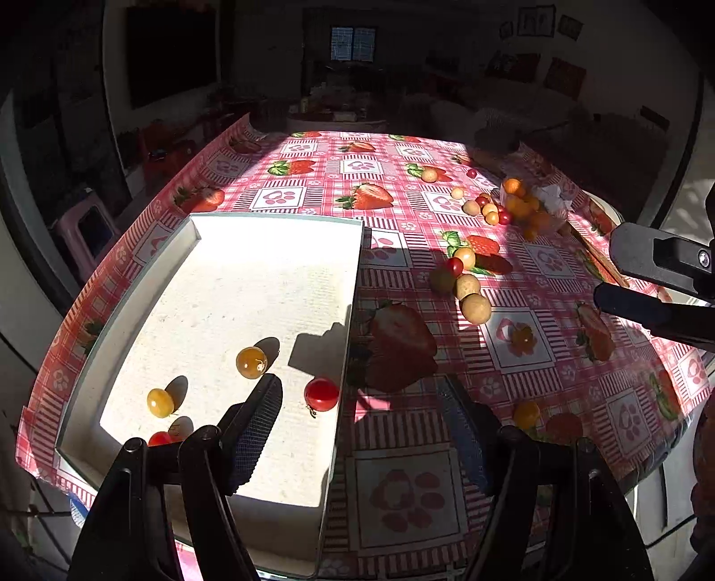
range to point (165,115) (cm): 158
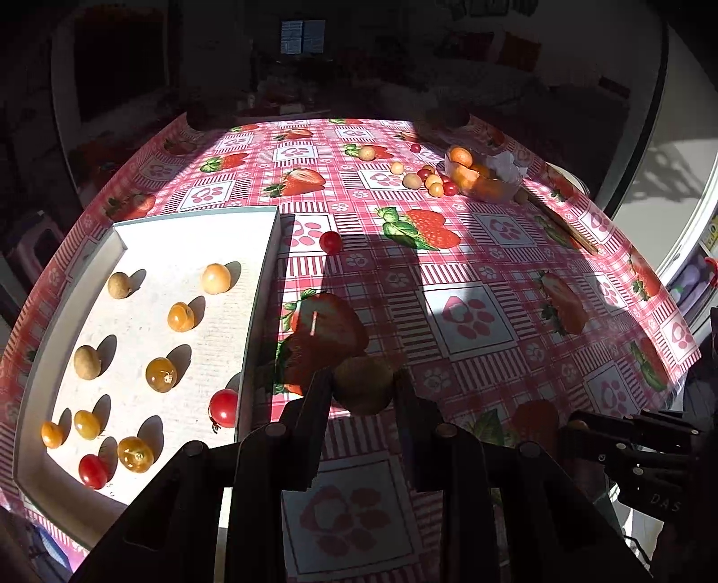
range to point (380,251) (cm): 25
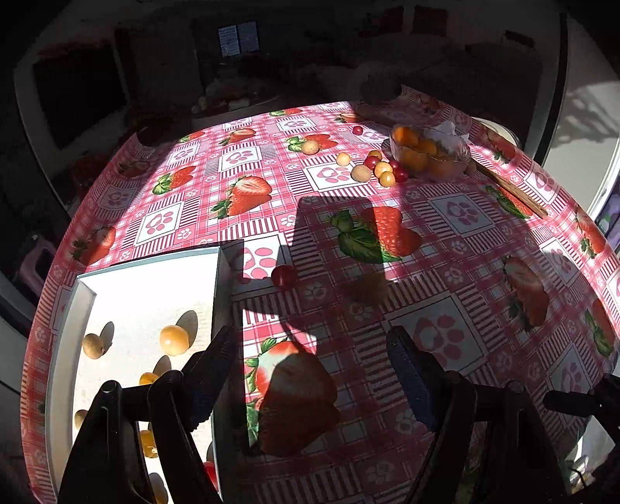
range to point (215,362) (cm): 8
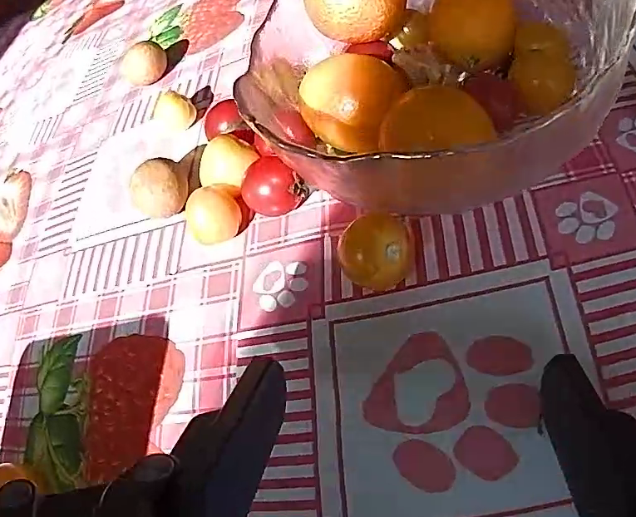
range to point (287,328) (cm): 15
